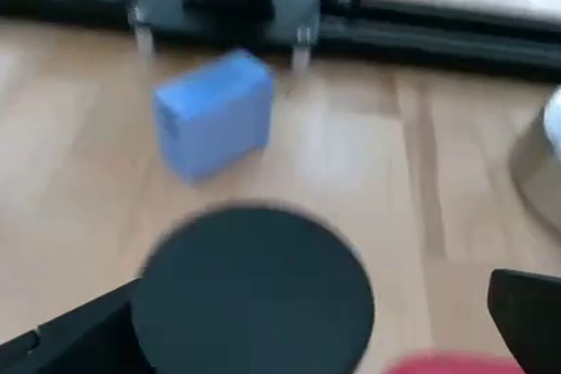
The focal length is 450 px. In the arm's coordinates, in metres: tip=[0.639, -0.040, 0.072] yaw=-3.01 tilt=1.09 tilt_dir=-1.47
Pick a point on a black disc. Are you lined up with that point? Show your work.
Black disc: pixel (253, 302)
Going straight down, the gripper lands at: (335, 293)
Gap right in the picture ≈ -0.019 m
Gap up in the picture ≈ -0.015 m
Picture right, in the arm's axes = (cos(yaw), sin(yaw)) = (cos(-3.01), sin(-3.01)) = (-0.991, -0.131)
Picture up, in the arm's axes = (-sin(yaw), cos(yaw)) = (0.131, -0.991)
Move = gap right × picture right + gap up × picture up = -0.019 × (-0.991, -0.131) + (-0.015) × (0.131, -0.991) = (0.017, 0.017) m
Goal = tip + move = (0.639, -0.040) + (0.017, 0.017) = (0.656, -0.023) m
Length of the move = √(0.017² + 0.017²) = 0.024 m
Lined up (within 0.02 m)? 0.024 ≥ 0.02, so no
